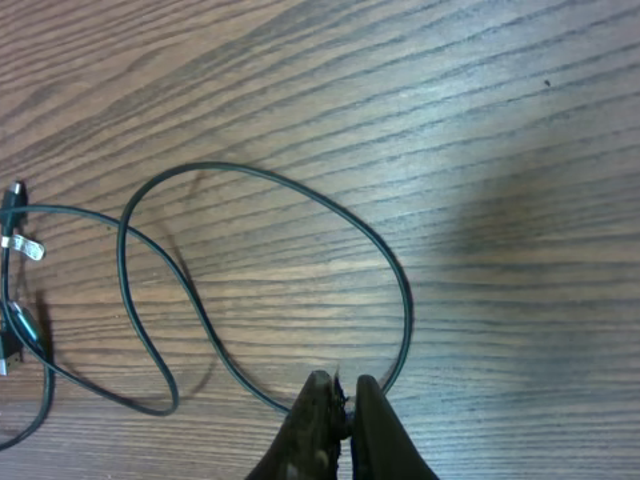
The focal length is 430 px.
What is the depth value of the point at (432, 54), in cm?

17.8 cm

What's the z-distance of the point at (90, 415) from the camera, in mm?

302 mm

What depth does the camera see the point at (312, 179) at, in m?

0.209 m

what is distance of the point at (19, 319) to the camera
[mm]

299 mm

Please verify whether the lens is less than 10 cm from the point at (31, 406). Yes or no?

No

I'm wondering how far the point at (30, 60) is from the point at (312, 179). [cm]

17.8 cm

